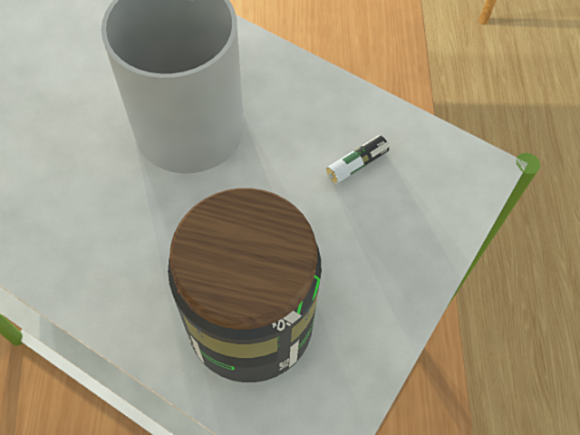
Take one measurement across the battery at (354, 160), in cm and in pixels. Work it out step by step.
Actual size ≈ 5.3 cm
Edges: (329, 177), (386, 141)
Size in the image = √((386 - 329)² + (177 - 141)²) = 67 px
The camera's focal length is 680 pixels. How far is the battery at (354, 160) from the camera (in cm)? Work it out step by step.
Distance = focal length · actual size / size in the image = 680 · 5.3 / 67 = 53.8 cm
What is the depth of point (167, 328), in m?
0.45
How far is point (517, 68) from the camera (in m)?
1.96
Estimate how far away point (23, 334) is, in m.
0.93
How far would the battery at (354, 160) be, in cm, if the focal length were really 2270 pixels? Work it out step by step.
Distance = focal length · actual size / size in the image = 2270 · 5.3 / 67 = 179.6 cm
